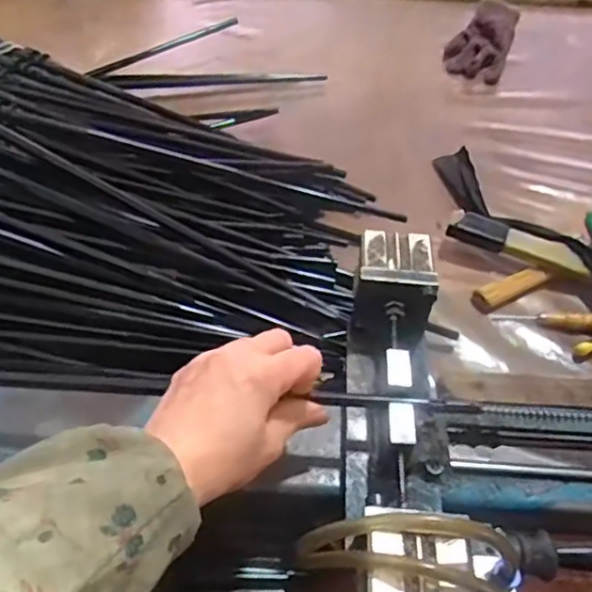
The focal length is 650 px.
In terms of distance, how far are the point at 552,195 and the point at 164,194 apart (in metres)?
0.462

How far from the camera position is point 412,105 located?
3.065 feet

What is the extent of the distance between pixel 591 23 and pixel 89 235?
941 millimetres

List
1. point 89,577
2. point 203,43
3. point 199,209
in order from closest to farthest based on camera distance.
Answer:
1. point 89,577
2. point 199,209
3. point 203,43

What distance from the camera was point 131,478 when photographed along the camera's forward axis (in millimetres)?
302

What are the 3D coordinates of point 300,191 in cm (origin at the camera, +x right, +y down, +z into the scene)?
(0.5, -11.5, 72.0)

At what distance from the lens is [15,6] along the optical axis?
1087 mm

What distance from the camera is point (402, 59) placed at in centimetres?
101.9

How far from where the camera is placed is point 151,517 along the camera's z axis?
0.302 metres

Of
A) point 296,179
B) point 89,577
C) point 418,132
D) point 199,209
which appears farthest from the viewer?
point 418,132

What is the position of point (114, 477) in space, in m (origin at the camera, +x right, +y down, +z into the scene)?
(-0.085, 0.084, 0.298)

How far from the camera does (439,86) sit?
96.4cm

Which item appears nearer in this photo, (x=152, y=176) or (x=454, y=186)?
(x=152, y=176)

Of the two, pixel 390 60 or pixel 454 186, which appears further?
pixel 390 60

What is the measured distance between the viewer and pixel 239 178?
697mm

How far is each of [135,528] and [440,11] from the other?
41.25 inches

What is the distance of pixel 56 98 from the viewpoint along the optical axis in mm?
761

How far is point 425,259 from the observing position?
481 millimetres

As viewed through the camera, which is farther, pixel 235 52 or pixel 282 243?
pixel 235 52

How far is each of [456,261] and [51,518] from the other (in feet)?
1.813

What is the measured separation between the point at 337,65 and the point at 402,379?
27.67 inches

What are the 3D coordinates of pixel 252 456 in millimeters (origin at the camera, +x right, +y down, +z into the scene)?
(-24, 89, 357)

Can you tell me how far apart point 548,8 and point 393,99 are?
14.87 inches
